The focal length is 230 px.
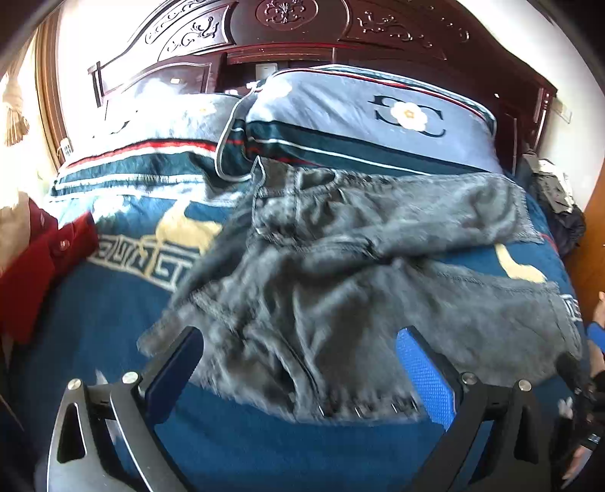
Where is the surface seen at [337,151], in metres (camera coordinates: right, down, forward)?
(0.078, -0.213, 0.416)

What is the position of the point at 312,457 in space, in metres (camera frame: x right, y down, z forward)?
(0.012, 0.156, 0.135)

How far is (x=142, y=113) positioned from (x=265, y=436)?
678 mm

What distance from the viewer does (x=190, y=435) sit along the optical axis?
0.14 meters

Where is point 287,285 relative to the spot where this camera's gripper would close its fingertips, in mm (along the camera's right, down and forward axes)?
(-10, -10, 94)

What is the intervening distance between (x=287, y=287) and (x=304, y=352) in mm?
67

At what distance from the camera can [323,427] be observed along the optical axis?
0.15 m

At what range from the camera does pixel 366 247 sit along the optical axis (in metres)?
0.26

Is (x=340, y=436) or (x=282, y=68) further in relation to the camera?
(x=282, y=68)

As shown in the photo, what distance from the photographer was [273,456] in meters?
0.13

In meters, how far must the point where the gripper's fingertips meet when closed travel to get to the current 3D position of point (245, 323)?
0.08

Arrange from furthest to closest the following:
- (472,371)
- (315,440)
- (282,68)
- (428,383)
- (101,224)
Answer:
(282,68)
(101,224)
(472,371)
(315,440)
(428,383)

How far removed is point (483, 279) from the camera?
0.26m

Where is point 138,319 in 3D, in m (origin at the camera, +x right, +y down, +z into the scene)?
(-0.178, 0.066, 0.208)

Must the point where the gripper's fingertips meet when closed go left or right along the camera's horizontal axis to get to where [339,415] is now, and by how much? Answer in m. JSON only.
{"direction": "right", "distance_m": 0.032}

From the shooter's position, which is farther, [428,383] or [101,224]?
[101,224]

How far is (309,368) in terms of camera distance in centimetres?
17.2

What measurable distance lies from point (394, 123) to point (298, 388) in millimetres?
505

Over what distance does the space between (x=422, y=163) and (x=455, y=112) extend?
0.21 metres

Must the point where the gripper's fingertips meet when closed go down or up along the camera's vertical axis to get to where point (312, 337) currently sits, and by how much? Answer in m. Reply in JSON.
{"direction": "down", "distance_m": 0.029}

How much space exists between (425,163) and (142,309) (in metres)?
0.54

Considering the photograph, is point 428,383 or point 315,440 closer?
point 428,383

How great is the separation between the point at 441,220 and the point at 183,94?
0.86 meters

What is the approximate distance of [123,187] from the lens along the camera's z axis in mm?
384

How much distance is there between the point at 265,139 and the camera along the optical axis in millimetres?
406

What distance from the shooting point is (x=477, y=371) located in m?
0.17

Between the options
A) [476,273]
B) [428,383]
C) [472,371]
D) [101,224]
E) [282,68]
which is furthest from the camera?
[282,68]
